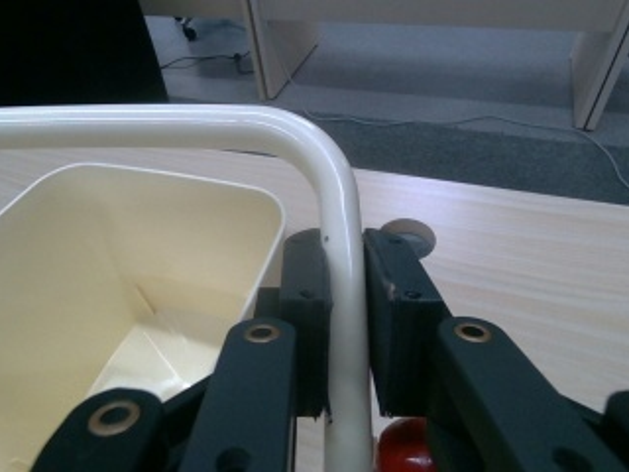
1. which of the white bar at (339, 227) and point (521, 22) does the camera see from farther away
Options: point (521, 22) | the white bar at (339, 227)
point (521, 22)
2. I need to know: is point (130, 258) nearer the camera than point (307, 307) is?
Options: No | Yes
No
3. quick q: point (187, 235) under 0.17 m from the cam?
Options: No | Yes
No
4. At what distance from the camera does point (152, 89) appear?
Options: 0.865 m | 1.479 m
1.479 m
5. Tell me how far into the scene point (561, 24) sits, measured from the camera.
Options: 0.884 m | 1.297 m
1.297 m
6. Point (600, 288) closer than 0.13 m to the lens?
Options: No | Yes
No
